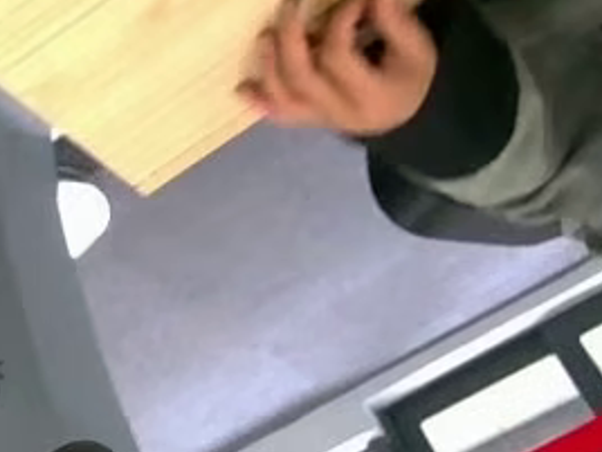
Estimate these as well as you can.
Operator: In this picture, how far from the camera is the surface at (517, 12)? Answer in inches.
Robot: about 31.9 in
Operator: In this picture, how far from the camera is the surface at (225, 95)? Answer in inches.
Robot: about 27.9 in
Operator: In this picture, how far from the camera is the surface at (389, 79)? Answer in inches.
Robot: about 26.4 in
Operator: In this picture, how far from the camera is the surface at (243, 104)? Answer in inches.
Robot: about 28.6 in
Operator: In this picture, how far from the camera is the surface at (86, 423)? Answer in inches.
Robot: about 60.8 in
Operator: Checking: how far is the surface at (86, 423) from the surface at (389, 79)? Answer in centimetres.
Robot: about 104.0 cm
